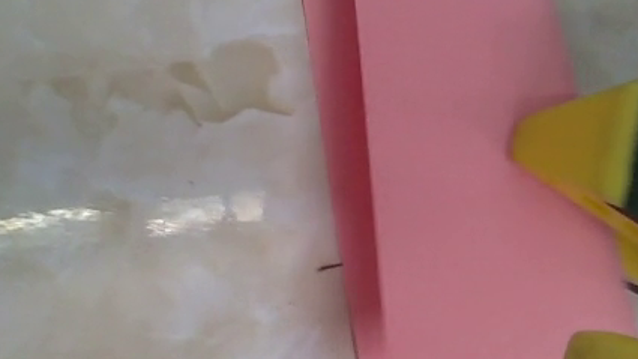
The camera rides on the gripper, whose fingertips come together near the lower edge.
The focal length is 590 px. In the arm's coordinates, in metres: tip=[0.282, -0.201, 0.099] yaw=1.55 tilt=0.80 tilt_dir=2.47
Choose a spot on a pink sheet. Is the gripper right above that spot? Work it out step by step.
Pink sheet: at (481, 271)
Spot straight below the gripper: (104, 302)
Error right in the image: about 0.092 m
Error up in the image: about 0.010 m
Image right, in the arm's axes = (cos(yaw), sin(yaw)) = (cos(1.55), sin(1.55)) = (0.021, 1.000)
Image up, in the arm's axes = (-sin(yaw), cos(yaw)) = (-1.000, 0.021)
Move = error right * image right + error up * image up = 0.092 * (0.021, 1.000) + 0.010 * (-1.000, 0.021) = (-0.008, 0.092) m
New position = tip + move = (0.282, -0.201) + (-0.008, 0.092) = (0.274, -0.109) m
Distance to move = sqrt((-0.008)^2 + 0.092^2) = 0.092 m
Lined up (within 0.02 m)? 0.092 >= 0.02, so no
